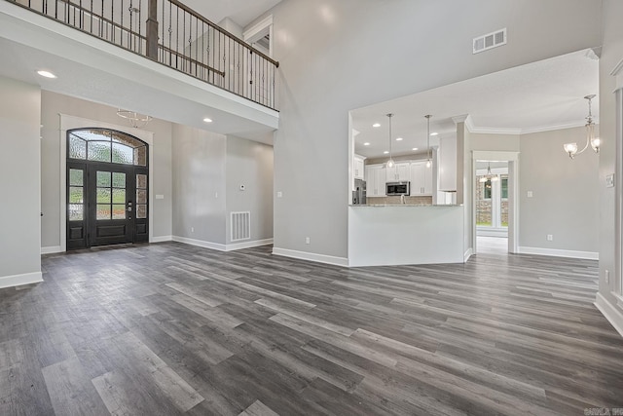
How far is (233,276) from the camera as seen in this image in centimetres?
382

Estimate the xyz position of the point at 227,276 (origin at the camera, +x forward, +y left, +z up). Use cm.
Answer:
(382, 127, -102)

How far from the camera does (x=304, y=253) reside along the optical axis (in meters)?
5.02

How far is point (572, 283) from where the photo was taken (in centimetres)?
342

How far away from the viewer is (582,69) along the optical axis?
118 inches

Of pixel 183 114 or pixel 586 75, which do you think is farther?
pixel 183 114

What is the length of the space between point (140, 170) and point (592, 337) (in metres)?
8.91

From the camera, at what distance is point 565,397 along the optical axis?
1.41m

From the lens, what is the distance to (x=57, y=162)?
18.8 feet

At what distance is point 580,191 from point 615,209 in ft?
12.7

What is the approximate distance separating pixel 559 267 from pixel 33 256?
8081mm

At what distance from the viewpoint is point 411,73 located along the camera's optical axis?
372 cm

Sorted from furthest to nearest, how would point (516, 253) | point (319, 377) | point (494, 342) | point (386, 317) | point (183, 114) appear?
point (516, 253), point (183, 114), point (386, 317), point (494, 342), point (319, 377)

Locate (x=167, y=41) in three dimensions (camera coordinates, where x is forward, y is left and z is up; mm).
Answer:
(6973, 3939, 4566)

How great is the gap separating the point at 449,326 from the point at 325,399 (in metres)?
1.40

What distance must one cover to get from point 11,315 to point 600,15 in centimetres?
659

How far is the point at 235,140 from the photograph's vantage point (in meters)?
6.10

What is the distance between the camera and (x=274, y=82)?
548cm

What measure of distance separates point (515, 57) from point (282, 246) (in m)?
4.61

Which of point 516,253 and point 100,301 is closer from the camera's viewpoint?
point 100,301

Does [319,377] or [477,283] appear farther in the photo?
[477,283]

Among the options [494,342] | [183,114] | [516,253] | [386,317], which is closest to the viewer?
[494,342]

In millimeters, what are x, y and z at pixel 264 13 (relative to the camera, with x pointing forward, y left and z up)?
(5762, 1070, 4413)
